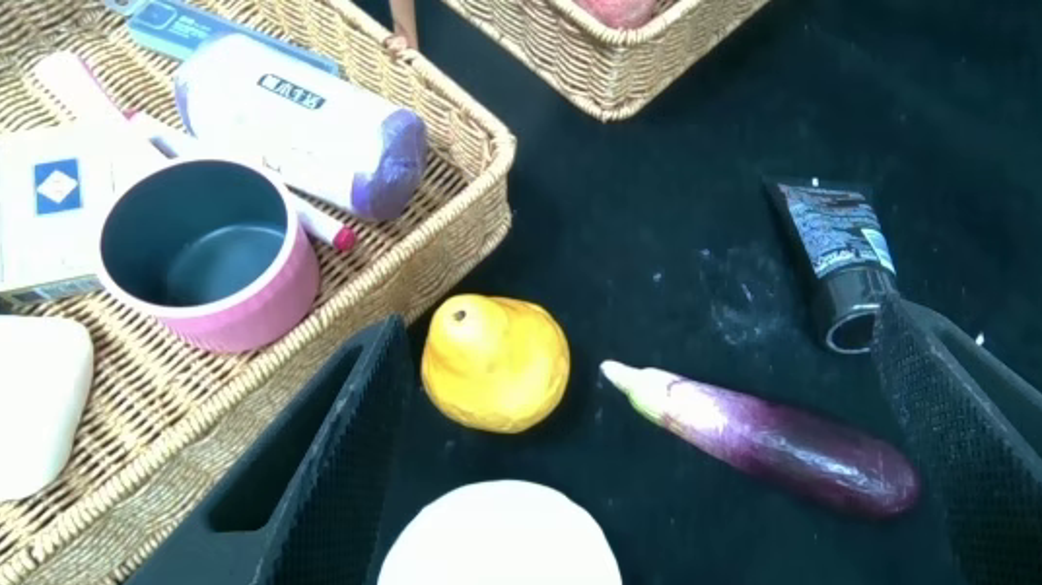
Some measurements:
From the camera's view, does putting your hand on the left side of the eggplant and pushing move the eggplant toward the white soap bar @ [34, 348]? No
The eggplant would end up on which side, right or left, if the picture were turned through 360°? Right
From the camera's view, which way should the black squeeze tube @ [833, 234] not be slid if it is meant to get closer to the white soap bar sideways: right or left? Right
